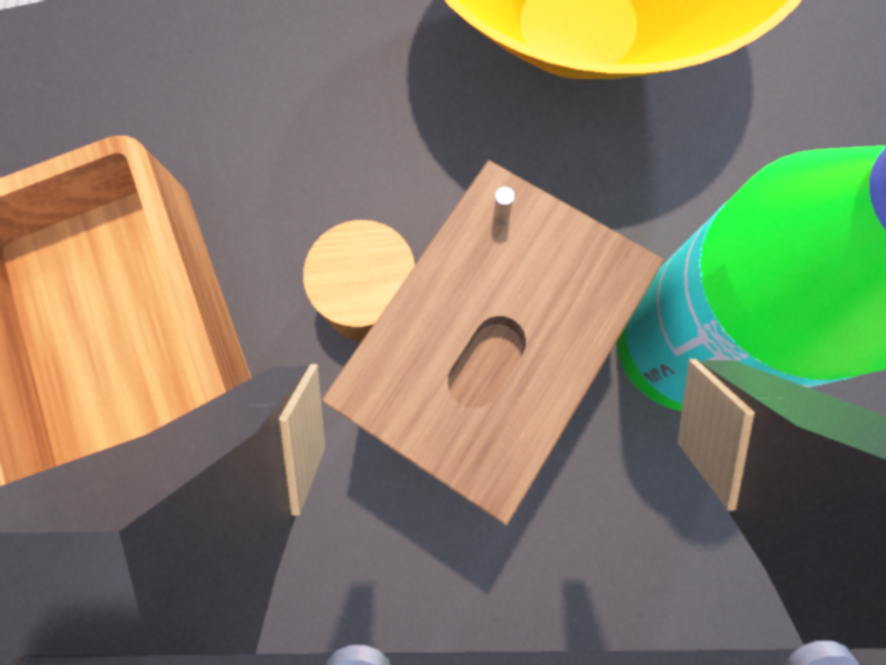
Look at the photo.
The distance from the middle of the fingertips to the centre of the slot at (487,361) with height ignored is 19 mm.
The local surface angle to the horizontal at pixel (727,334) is 89 degrees.
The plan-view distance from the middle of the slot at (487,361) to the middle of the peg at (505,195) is 47 mm.
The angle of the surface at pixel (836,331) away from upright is 29 degrees.
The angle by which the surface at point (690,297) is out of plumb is 0 degrees.
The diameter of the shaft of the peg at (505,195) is 5 mm.
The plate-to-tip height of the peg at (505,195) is 15 mm.
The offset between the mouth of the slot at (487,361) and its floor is 10 mm.
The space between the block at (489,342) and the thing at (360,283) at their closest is 6 mm.
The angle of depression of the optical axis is 76 degrees.
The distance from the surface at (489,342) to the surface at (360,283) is 63 mm.
